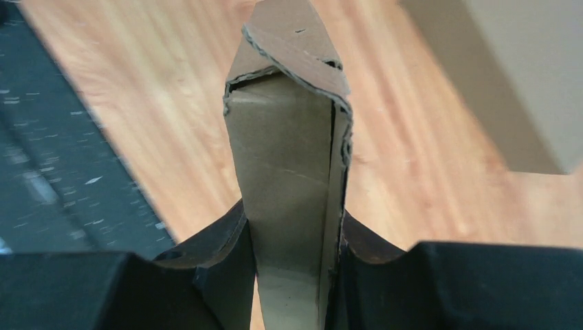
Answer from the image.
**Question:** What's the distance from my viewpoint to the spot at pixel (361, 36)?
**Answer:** Close to 30.6 centimetres.

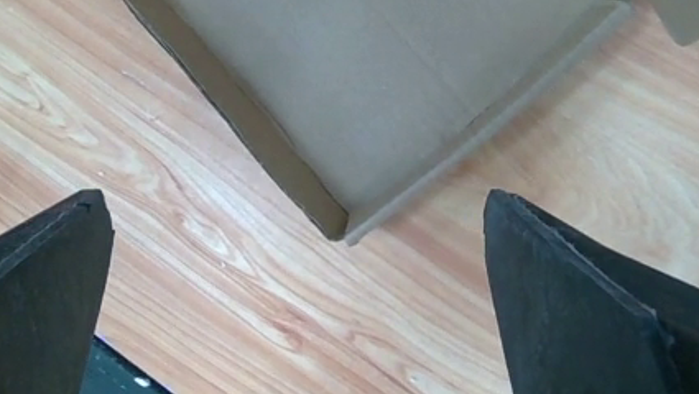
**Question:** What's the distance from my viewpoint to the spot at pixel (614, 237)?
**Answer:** Close to 27.7 centimetres.

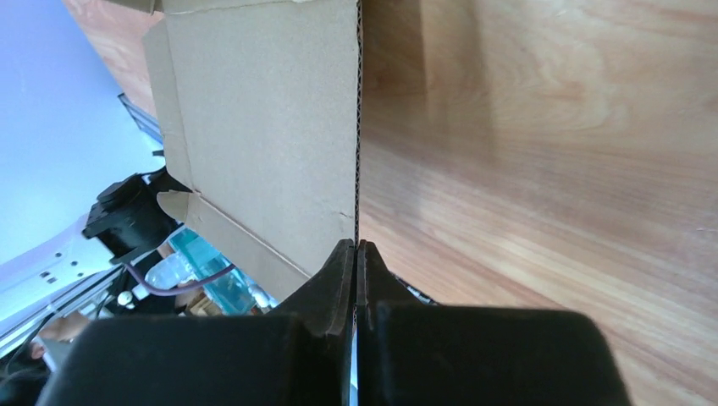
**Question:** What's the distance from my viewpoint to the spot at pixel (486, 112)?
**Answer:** Close to 12.8 centimetres.

